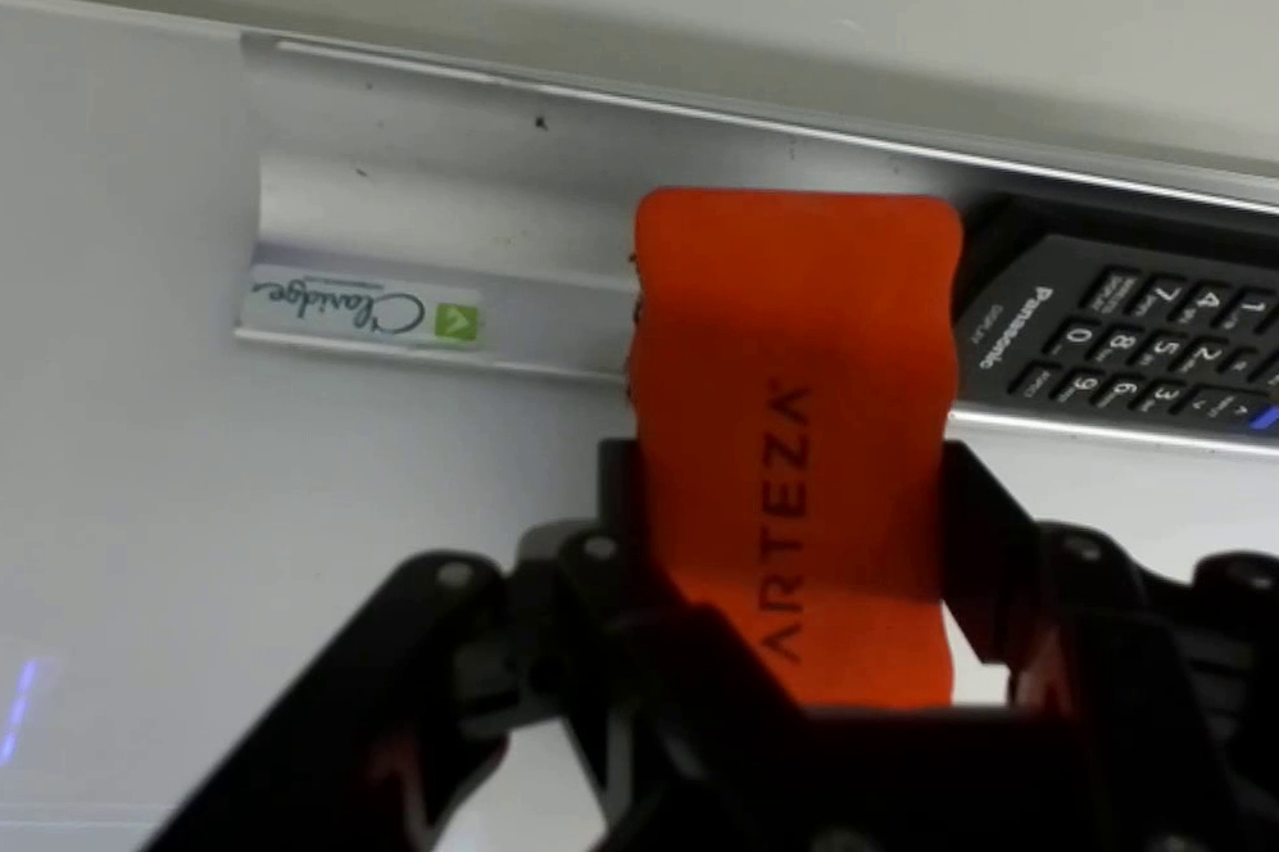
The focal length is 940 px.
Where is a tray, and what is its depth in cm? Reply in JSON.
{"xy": [420, 209], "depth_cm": 20.6}
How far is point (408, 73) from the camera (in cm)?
17.5
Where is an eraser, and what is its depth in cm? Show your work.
Pixel: (799, 350)
Endpoints: (639, 445), (940, 451)
Span in pixels = √((940 − 639)² + (451 − 445)²) = 301 px
Real span ≈ 5.0 cm
Depth = focal length × real span / span in pixels = 940 × 5.0 / 301 = 15.6 cm
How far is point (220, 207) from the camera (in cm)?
20.5
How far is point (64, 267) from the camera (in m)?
0.204
